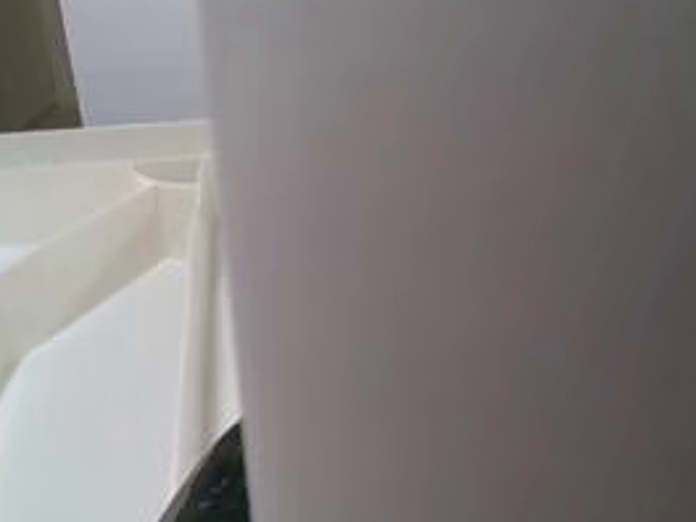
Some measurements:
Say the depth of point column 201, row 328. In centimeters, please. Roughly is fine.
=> It's 38 centimeters away.
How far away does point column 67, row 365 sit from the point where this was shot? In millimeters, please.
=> I'd say 370 millimeters.
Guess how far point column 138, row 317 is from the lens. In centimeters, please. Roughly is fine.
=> About 40 centimeters.
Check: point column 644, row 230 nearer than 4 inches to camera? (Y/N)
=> Y
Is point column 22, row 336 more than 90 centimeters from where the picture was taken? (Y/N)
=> N
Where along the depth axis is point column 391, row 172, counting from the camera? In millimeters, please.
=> Roughly 48 millimeters from the viewpoint.
